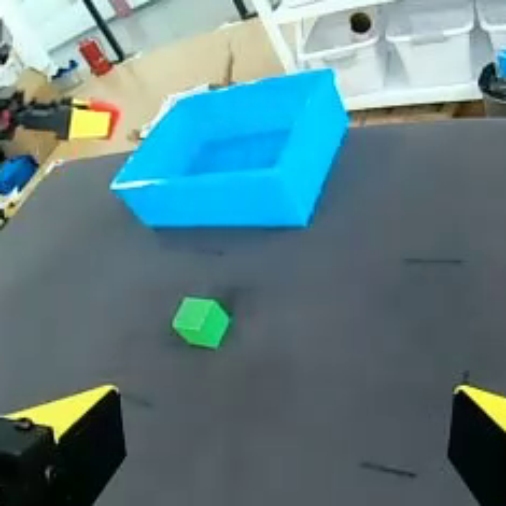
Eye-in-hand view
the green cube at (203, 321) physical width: 4.6 centimeters.
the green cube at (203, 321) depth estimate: 34.8 centimeters.
